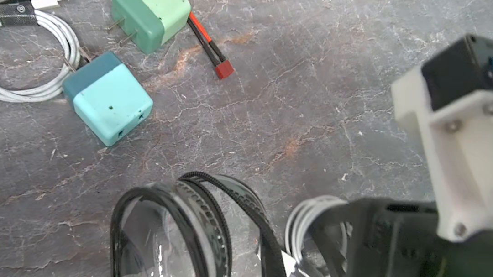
Q1. With scissors working down from the picture's top, which of the green cube adapter @ <150, 6> or the teal cube adapter @ <104, 91> do they reach first?
A1. the green cube adapter

Q2. Would tapping the teal cube adapter @ <104, 91> from the right move it closer to the middle of the image?
A2. no

